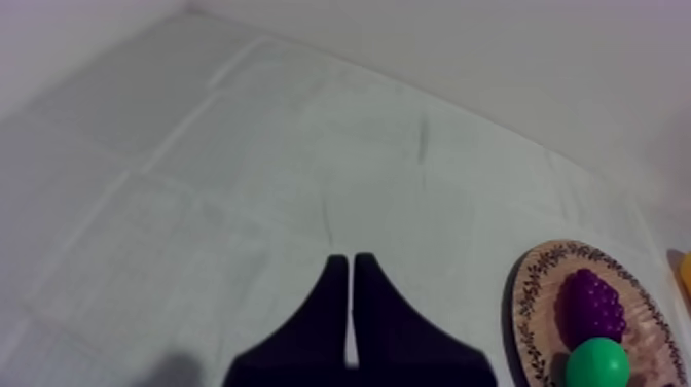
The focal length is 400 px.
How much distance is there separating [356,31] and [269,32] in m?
0.16

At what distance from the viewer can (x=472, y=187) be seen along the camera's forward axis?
1.633 ft

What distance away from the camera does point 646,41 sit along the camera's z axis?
48.5 cm

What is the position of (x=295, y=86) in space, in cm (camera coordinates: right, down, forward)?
(-7.2, -15.8, 55.7)

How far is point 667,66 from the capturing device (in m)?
0.49

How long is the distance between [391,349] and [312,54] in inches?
25.33

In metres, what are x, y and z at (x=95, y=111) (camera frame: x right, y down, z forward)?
(-0.310, -0.105, 0.414)

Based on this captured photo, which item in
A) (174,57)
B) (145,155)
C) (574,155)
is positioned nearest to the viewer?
(145,155)

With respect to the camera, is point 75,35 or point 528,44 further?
point 528,44

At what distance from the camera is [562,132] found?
0.63 meters

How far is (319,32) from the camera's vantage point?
64.5 centimetres

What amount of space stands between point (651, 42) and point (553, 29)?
0.19m

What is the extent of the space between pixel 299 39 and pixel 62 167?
0.46 metres

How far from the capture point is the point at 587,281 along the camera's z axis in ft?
1.18

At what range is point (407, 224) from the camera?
0.42 m

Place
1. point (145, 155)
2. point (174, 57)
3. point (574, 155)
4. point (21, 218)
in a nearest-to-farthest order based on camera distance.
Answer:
1. point (21, 218)
2. point (145, 155)
3. point (174, 57)
4. point (574, 155)

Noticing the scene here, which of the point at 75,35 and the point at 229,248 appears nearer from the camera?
the point at 229,248

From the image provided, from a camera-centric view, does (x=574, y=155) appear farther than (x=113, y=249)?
Yes

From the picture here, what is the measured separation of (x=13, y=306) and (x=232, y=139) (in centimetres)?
29.9

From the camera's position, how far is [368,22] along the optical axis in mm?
615

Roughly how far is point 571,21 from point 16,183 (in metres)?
0.78

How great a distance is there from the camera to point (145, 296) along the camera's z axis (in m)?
0.28

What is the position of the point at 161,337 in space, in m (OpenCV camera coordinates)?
(-0.137, 0.104, 0.261)
